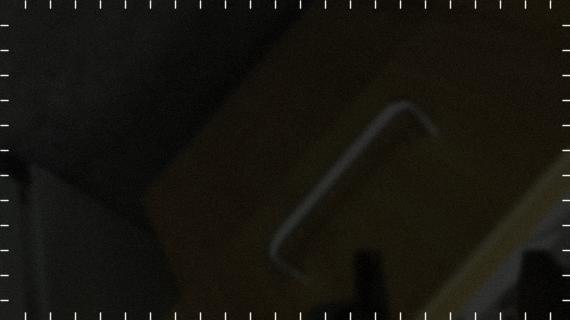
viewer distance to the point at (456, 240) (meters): 0.253
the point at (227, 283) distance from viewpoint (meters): 0.351
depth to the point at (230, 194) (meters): 0.785
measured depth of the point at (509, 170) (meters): 0.254
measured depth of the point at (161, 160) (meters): 1.094
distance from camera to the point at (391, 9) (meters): 0.784
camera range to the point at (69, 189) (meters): 1.022
